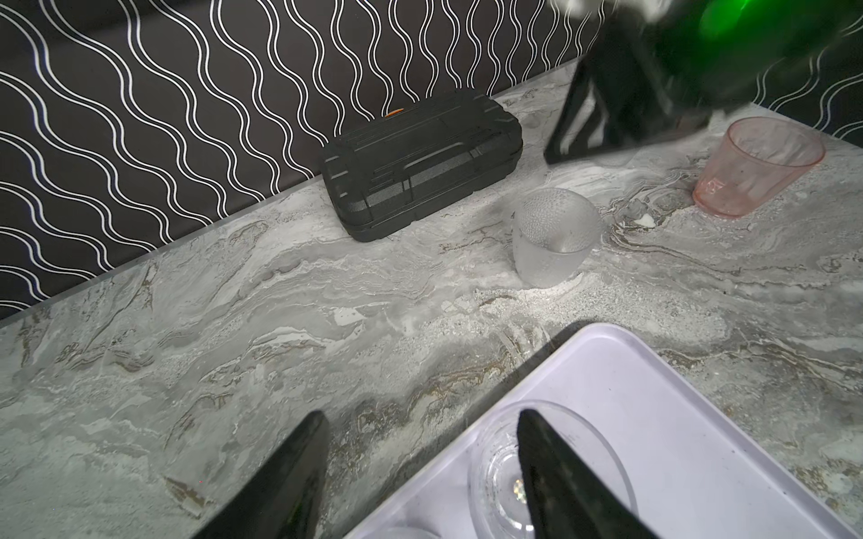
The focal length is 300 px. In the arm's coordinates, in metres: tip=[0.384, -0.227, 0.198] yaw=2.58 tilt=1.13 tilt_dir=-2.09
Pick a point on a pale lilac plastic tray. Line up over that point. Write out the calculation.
Pale lilac plastic tray: at (711, 487)
Spot straight below the gripper: (447, 471)
Error right in the image: about 0.189 m
Error up in the image: about -0.011 m
Image right, in the arm's axes = (cos(yaw), sin(yaw)) = (cos(2.58), sin(2.58)) = (-0.846, 0.533)
Image up, in the arm's axes = (-sin(yaw), cos(yaw)) = (-0.533, -0.846)
Move = error right * image right + error up * image up = 0.189 * (-0.846, 0.533) + (-0.011) * (-0.533, -0.846) = (-0.154, 0.110) m
Target = tip + move = (0.384, -0.227) + (-0.154, 0.110) = (0.230, -0.117) m
Length of the move = sqrt((-0.154)^2 + 0.110^2) = 0.189 m
Lined up to begin with (within 0.02 m)? 0.189 >= 0.02, so no
